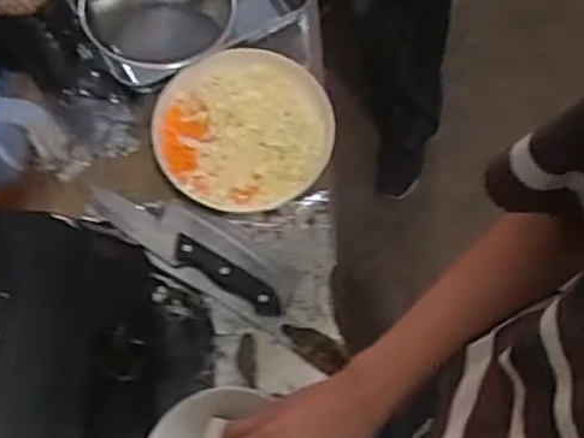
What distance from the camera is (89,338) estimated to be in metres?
0.66

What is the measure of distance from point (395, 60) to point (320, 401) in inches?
51.05

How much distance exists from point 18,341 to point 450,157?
1378 millimetres

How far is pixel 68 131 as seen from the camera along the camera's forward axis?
0.78m

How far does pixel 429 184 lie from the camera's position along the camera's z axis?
1.75 meters

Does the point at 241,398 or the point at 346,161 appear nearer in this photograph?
the point at 241,398

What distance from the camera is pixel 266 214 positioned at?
73.1 cm

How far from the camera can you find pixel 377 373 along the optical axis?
535 mm

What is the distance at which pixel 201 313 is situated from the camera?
704mm

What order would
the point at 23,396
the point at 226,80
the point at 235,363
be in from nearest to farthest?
the point at 23,396
the point at 235,363
the point at 226,80

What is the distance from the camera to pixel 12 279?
623 mm

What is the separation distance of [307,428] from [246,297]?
19.6 cm

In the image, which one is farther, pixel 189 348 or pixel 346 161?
pixel 346 161

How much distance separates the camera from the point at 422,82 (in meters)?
1.79

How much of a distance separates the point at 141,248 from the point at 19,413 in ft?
0.63

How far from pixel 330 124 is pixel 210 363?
0.29m

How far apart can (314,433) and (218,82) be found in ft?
1.35

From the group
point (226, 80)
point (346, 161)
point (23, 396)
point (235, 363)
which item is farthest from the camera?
point (346, 161)

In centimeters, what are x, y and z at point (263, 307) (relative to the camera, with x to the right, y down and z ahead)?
(-3.0, 9.1, 69.8)

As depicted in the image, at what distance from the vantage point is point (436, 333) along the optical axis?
53.5 centimetres

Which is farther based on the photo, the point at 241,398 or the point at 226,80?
the point at 226,80

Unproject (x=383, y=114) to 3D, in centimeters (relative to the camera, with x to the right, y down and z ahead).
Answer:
(22.9, -26.1, 171.0)

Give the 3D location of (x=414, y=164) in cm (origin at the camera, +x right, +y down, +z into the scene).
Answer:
(32.0, -14.3, 177.9)
